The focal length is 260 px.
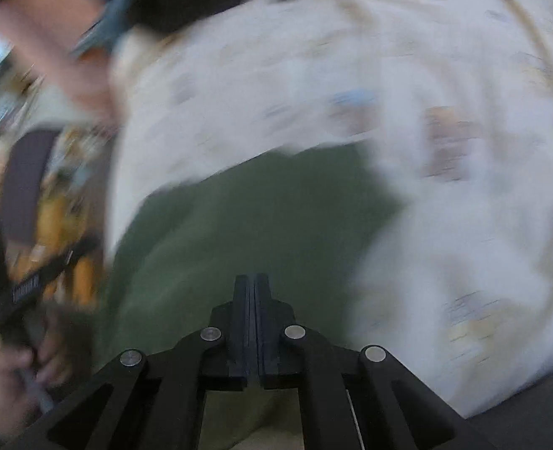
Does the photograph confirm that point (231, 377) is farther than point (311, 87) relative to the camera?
No

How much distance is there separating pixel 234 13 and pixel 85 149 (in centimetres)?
200.6

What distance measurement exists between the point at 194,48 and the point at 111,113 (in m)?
0.574

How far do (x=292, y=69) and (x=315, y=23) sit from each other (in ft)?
0.304

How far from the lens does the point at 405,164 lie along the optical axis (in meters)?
0.190

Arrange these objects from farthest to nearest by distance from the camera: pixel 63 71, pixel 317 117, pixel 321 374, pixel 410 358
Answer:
pixel 63 71 → pixel 317 117 → pixel 410 358 → pixel 321 374

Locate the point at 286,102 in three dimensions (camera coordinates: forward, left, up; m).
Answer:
(0.272, -0.014, 0.139)

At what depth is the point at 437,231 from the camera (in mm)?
167

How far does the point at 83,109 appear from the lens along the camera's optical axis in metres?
0.675

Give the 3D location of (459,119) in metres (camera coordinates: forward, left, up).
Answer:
(0.168, -0.162, 0.088)

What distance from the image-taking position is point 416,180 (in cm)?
18.3

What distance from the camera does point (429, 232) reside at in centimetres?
17.1

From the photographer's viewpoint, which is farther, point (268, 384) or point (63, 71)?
point (63, 71)

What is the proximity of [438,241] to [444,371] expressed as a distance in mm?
96

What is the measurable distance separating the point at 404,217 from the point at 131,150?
1.428ft

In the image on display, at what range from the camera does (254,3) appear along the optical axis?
350 mm

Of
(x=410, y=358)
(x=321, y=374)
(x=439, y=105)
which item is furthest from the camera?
(x=439, y=105)

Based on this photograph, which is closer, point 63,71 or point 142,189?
point 142,189

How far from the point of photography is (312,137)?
24.4 cm

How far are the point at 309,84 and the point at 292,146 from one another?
8.2 centimetres

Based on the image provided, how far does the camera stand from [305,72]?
0.875 feet

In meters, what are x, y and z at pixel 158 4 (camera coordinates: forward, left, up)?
(0.353, 0.234, 0.468)

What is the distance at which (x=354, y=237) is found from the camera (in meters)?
0.165
